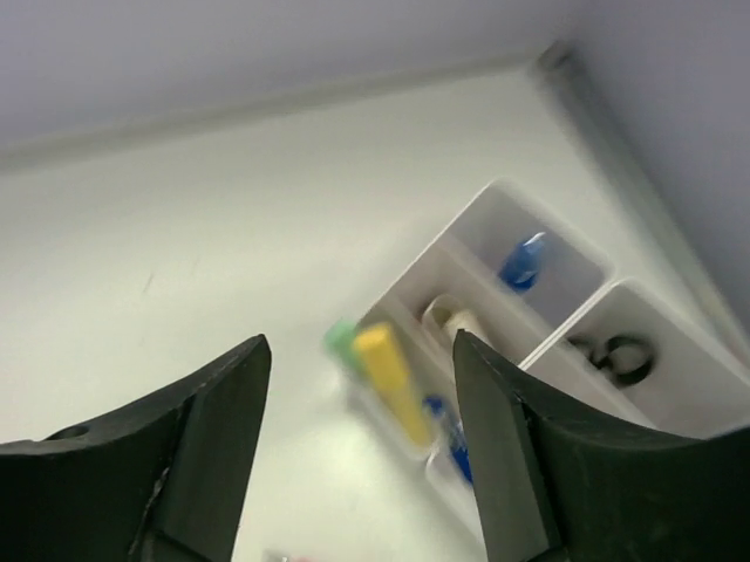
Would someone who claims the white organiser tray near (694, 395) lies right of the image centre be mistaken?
no

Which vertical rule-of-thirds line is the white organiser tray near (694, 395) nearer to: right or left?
right

